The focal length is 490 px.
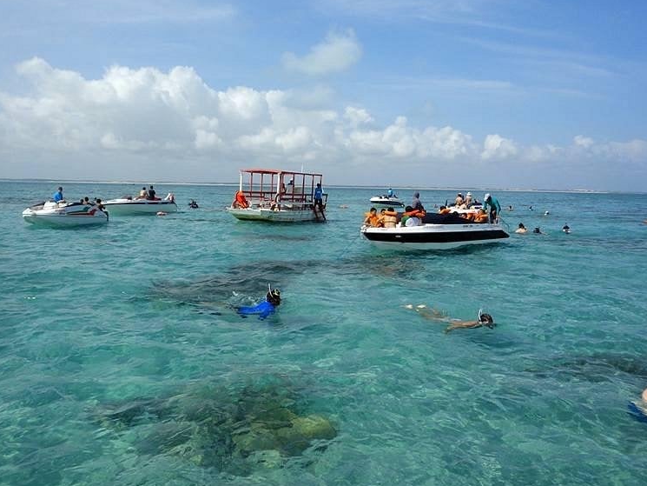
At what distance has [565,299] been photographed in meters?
17.5

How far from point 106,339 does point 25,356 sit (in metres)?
1.74

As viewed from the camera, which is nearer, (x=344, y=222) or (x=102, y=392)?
(x=102, y=392)

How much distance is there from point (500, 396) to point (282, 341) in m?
4.94

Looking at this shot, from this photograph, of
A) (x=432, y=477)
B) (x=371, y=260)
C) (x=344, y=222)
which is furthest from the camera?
(x=344, y=222)

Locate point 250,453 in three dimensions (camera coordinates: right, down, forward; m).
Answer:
(-1.03, 2.94, 6.89)

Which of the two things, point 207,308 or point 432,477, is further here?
point 207,308

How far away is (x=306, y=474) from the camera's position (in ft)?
21.7

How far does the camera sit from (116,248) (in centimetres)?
2555

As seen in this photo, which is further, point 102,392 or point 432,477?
point 102,392

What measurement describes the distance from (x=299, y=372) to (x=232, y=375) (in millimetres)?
1340

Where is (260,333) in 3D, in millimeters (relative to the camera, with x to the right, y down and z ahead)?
(-1612, 2277, 12341)

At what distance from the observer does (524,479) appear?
273 inches

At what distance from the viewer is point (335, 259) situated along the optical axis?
962 inches

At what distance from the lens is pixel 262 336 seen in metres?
12.2

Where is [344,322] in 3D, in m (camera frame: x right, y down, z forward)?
(0.55, 2.17, 13.46)

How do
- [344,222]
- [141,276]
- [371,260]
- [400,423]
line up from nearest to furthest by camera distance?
[400,423] < [141,276] < [371,260] < [344,222]

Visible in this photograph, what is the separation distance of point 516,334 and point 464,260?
39.6 feet

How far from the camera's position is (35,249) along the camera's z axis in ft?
78.8

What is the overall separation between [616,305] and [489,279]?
15.3 feet

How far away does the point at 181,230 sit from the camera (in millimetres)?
35250

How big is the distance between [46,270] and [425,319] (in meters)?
14.8

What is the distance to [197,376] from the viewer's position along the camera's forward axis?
9490mm
